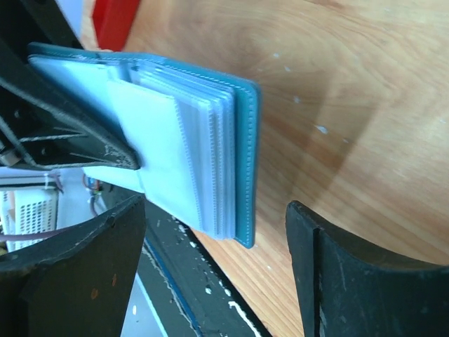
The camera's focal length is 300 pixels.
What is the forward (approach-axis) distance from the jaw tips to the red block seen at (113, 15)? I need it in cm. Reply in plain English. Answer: The approach depth from the fingertips to the red block seen at (113, 15) is about 29.3 cm.
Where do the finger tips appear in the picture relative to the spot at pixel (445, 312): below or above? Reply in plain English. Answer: The finger tips appear above the spot at pixel (445, 312) in the picture.
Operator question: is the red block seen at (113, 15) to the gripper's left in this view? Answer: yes
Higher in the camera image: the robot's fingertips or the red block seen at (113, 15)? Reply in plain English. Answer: In the camera image, the red block seen at (113, 15) appears higher than the robot's fingertips.
